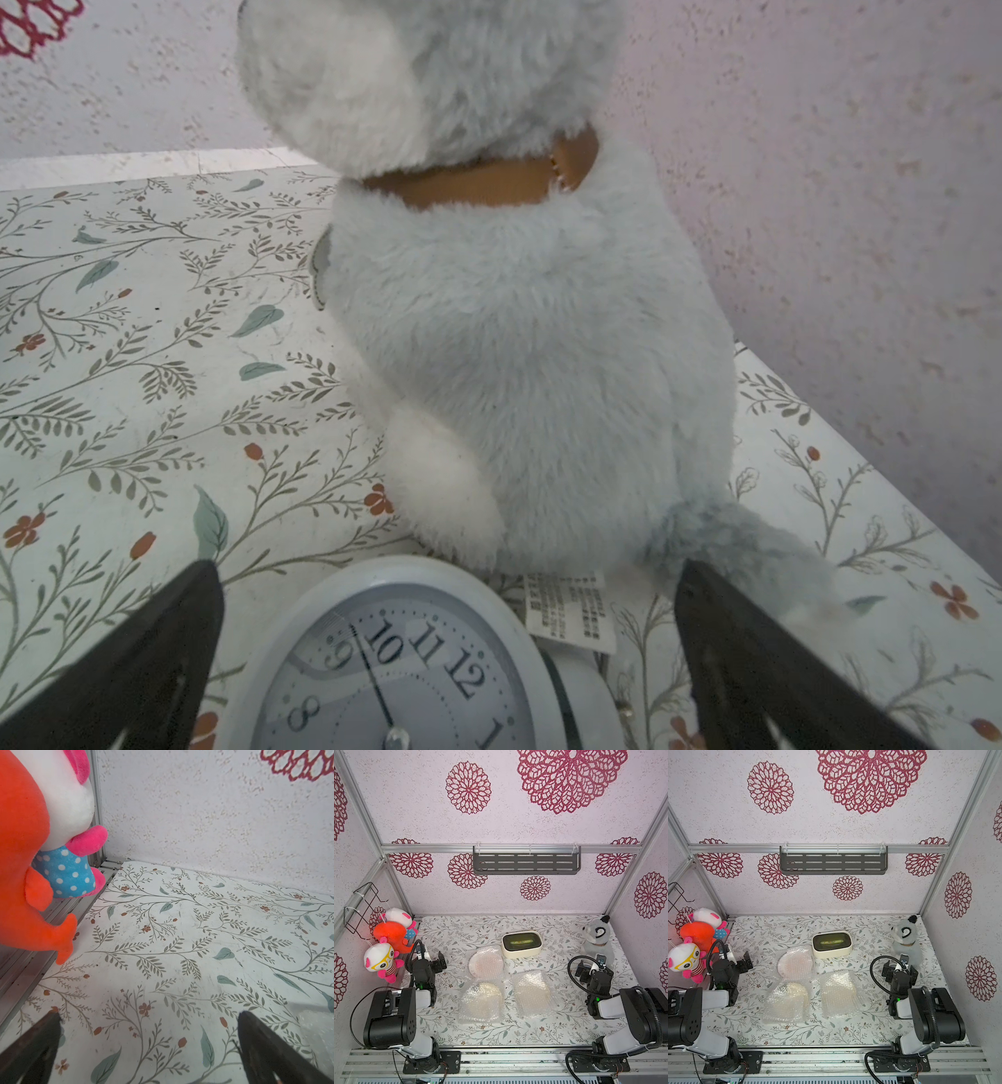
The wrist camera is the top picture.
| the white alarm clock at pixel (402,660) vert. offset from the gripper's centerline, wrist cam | Down 0.04 m. |
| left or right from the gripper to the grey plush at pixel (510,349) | Right. |
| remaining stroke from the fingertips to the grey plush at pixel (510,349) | 0.05 m. |
